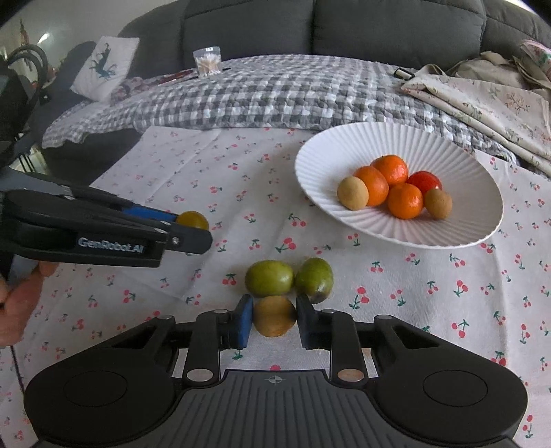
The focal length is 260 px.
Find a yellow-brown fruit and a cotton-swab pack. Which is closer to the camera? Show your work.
Yellow-brown fruit: pixel (274, 315), depth ≈ 12.3 cm
Cotton-swab pack: pixel (207, 62), depth ≈ 53.3 cm
Compare the depths: 12.3 < 53.3
Closer: yellow-brown fruit
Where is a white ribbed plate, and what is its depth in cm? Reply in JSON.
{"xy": [458, 155], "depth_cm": 23.6}
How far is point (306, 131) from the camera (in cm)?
36.5
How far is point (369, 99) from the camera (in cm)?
33.8
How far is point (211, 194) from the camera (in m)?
0.294
